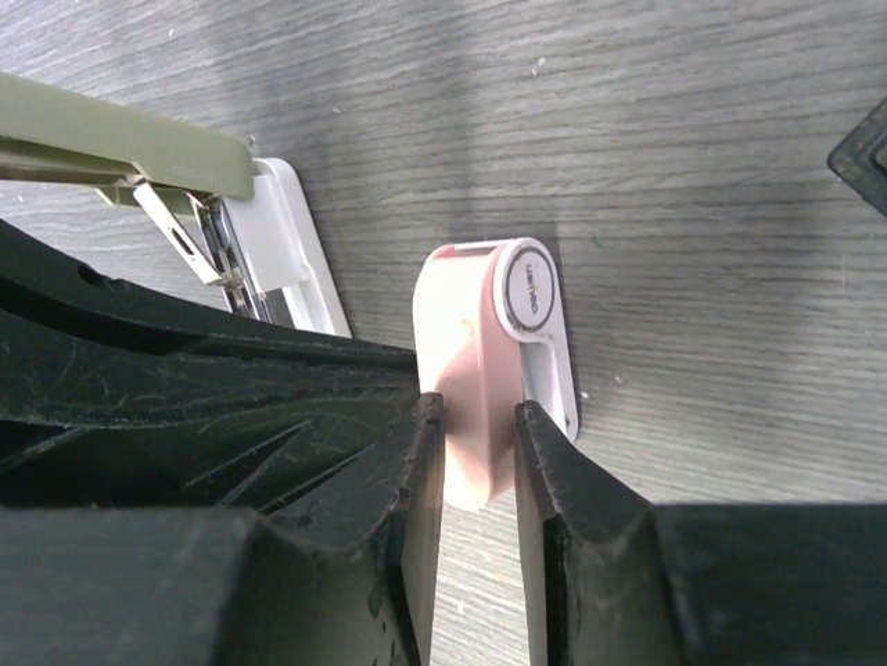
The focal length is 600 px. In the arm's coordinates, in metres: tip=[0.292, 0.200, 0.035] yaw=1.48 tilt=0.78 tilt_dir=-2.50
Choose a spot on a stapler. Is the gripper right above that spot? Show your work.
Stapler: at (3, 128)
Where the gripper would land: (479, 413)
Offset right in the image ≈ -0.097 m
Offset up in the image ≈ 0.068 m
Image right, in the arm's axes = (cos(yaw), sin(yaw)) = (cos(1.48), sin(1.48)) = (0.091, 0.996)
Image up, in the arm's axes = (-sin(yaw), cos(yaw)) = (-0.996, 0.091)
Move = offset right * image right + offset up * image up = -0.097 * (0.091, 0.996) + 0.068 * (-0.996, 0.091) = (-0.077, -0.090) m
New position = tip + move = (0.292, 0.200) + (-0.077, -0.090) = (0.215, 0.110) m
Length of the move = sqrt((-0.077)^2 + (-0.090)^2) = 0.118 m
Lined up (within 0.02 m)? 0.118 >= 0.02, so no
